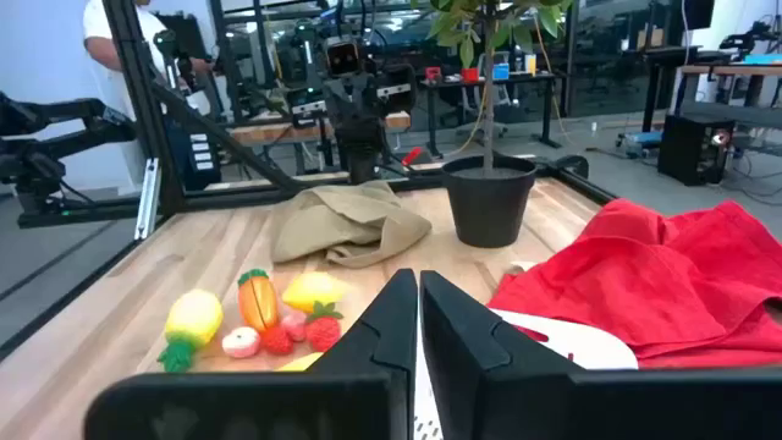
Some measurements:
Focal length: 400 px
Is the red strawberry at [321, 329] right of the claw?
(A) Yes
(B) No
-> (B)
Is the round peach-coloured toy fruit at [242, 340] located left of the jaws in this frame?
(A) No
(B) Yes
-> (B)
